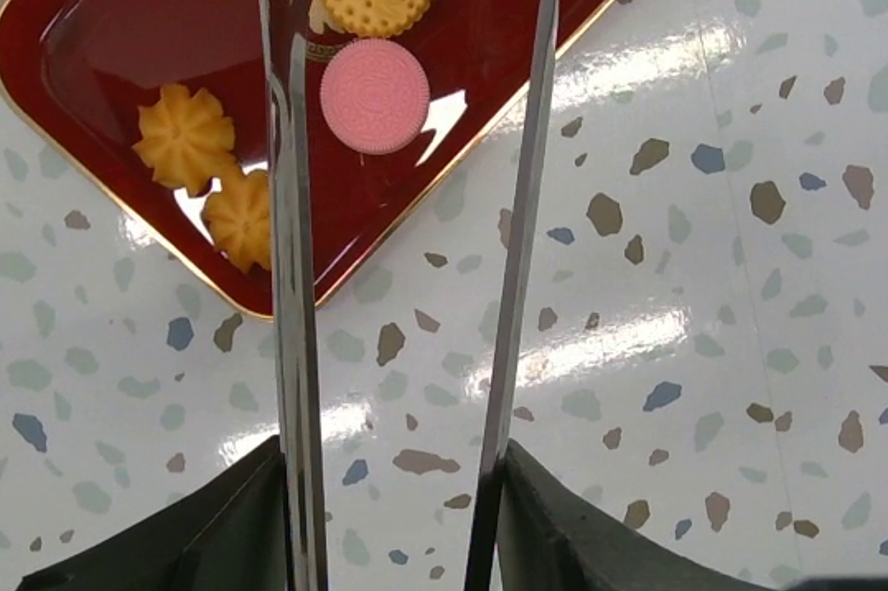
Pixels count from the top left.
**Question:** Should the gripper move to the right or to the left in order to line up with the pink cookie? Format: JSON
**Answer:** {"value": "left"}

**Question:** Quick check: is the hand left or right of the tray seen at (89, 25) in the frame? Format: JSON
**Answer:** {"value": "right"}

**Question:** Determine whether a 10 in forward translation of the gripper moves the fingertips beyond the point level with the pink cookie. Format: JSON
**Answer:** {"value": true}

